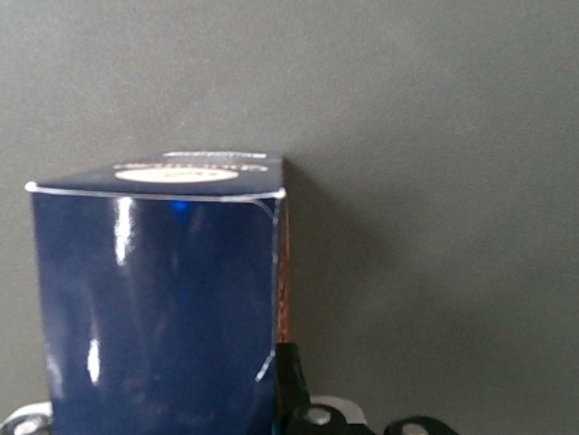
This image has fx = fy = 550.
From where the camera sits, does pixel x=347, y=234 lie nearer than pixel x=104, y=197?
no
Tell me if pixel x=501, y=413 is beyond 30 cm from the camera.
no
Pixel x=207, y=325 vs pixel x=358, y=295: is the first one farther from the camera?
no
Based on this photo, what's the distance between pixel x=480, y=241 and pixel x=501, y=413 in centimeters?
6.5
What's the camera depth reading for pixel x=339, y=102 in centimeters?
19.9
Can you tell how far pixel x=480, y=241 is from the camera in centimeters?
20.6
